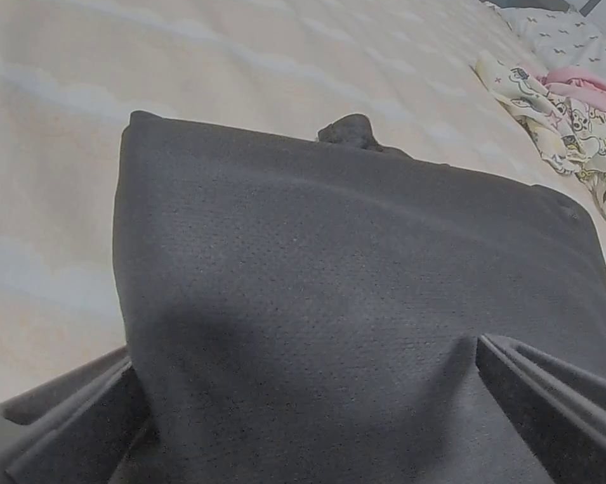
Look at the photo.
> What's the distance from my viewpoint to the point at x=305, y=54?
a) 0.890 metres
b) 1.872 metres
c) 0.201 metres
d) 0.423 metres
c
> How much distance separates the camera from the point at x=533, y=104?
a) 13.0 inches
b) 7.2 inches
a
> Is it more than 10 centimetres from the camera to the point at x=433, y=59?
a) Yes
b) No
a
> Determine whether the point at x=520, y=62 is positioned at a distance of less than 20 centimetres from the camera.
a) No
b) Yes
a
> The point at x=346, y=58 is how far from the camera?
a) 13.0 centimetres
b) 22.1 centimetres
b
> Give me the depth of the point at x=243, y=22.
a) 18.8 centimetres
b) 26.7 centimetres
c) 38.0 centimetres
a
